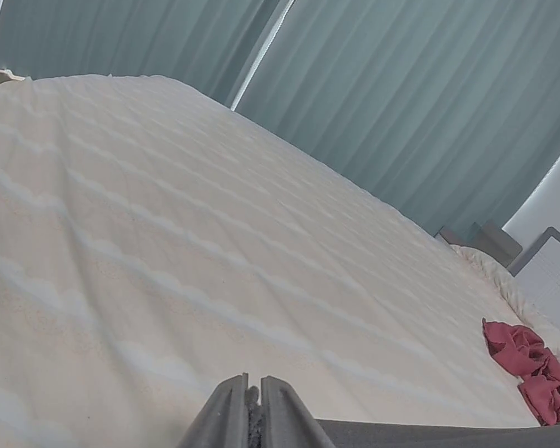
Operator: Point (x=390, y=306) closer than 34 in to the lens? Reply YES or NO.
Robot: YES
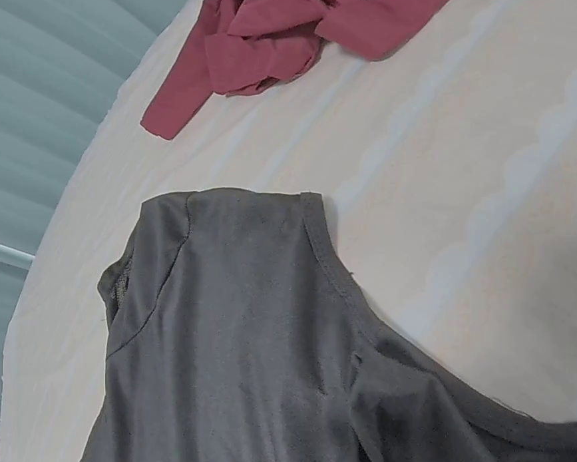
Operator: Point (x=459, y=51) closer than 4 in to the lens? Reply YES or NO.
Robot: NO
